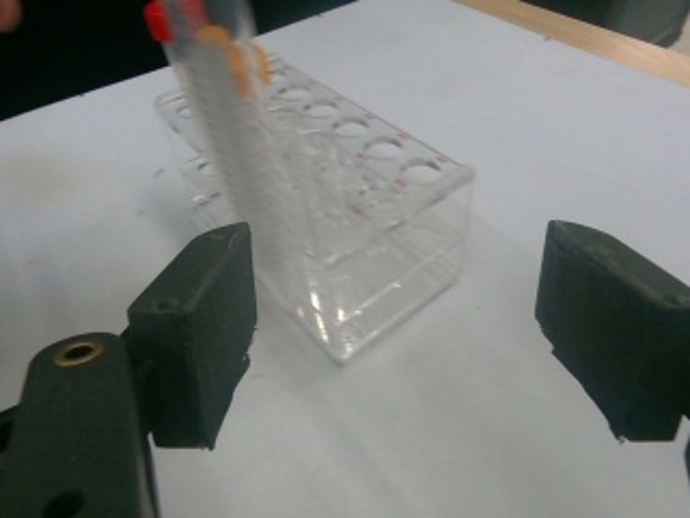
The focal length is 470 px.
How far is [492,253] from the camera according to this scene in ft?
0.846

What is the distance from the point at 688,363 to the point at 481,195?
0.756ft

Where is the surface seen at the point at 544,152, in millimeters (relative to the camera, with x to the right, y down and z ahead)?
(137, -73, 315)

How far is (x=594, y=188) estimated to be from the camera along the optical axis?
28.6 centimetres

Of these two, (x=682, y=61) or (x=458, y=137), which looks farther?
(x=682, y=61)

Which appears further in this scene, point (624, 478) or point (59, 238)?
point (59, 238)

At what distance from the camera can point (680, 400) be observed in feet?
0.234

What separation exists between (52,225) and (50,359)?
0.276m

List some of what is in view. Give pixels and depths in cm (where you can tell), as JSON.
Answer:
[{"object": "clear rack itself", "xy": [339, 216]}, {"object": "orange-capped tube", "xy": [253, 65], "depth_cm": 16.9}]

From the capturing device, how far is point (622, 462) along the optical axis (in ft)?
0.587

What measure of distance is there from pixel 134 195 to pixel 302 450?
210 mm

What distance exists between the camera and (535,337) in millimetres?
220

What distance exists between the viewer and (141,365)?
0.235ft

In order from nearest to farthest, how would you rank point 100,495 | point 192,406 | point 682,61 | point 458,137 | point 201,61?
point 100,495
point 192,406
point 201,61
point 458,137
point 682,61

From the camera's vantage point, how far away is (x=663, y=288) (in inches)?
2.82

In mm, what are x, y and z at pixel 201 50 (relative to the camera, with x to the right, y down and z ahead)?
(-52, -76, 172)

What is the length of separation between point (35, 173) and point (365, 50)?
290 mm

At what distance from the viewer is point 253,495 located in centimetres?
18.4
